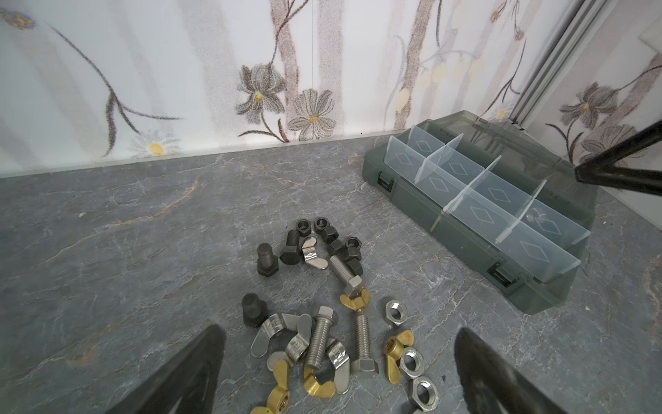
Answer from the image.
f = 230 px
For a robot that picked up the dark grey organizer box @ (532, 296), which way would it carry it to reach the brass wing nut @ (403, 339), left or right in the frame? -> Left
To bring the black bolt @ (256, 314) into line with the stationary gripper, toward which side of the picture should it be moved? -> Right
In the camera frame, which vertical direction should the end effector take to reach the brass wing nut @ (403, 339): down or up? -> Down
